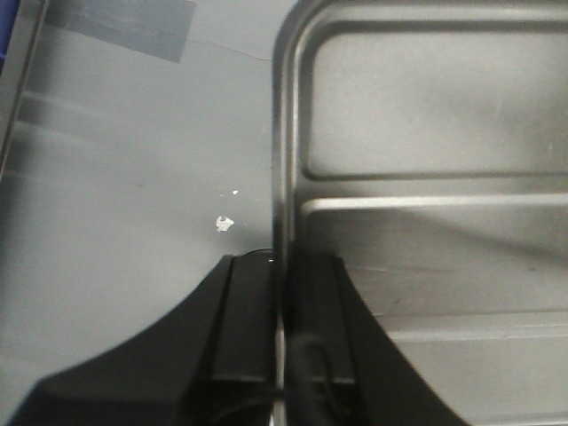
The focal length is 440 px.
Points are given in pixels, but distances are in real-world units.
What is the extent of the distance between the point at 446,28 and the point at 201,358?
9.1 cm

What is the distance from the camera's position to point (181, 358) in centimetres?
7.1

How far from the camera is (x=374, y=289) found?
0.131m

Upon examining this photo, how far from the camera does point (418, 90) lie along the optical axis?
0.111 meters

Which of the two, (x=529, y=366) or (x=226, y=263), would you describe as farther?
(x=529, y=366)

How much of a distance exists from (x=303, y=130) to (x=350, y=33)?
0.025 m

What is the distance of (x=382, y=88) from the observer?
0.360 feet

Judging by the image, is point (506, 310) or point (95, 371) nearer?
point (95, 371)

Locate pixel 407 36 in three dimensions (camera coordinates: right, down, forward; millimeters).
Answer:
(32, -38, 106)

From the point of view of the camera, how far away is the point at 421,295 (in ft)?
0.435

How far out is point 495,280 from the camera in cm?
13.0

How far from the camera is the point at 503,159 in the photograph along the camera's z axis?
0.380 feet

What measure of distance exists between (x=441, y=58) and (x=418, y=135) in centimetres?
1.9

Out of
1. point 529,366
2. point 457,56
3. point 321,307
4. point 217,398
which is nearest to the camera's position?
point 217,398

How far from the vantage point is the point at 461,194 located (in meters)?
0.117

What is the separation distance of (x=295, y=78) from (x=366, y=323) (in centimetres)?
5.7

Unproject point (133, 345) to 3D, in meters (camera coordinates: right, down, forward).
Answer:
(-0.024, 0.026, 0.074)
